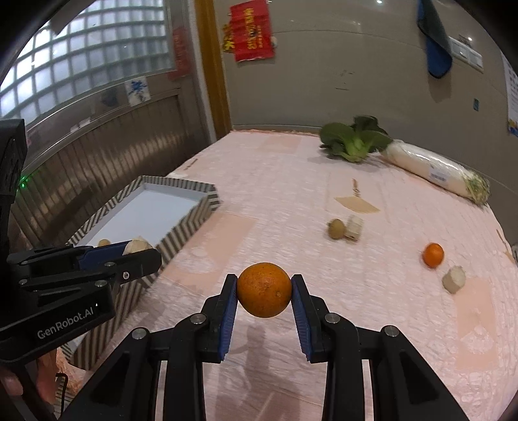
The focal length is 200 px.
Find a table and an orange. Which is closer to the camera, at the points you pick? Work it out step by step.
Table: pixel (291, 194), depth ~ 32.8 cm
Orange: pixel (264, 290), depth ~ 10.5 cm
Compare the depths: 10.5 < 32.8
Closer to the camera: orange
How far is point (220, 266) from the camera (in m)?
0.233
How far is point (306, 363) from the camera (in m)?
0.144
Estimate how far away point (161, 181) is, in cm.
35.9
